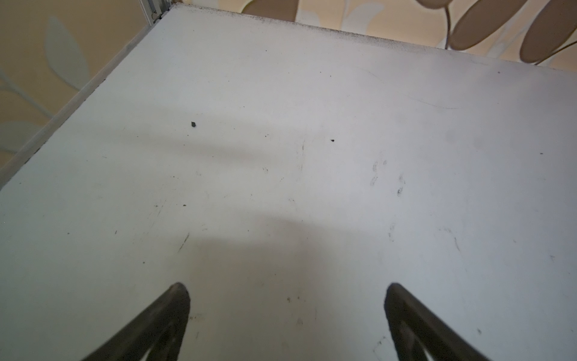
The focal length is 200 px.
From where the picture was taken, point column 268, row 334 is about 4.8 inches away.
When point column 277, row 247 and point column 445, row 23 are compared by distance to the camera, the closer is point column 277, row 247.
When point column 409, row 282 and point column 233, row 124 are compared by distance to the camera, the closer is point column 409, row 282.
Point column 351, row 336 has a depth from the camera of 5.0 inches.
Between point column 409, row 282 and point column 277, row 247, the distance is 3.9 inches.
From the viewpoint of this photo, point column 228, row 160 is 7.2 inches away.
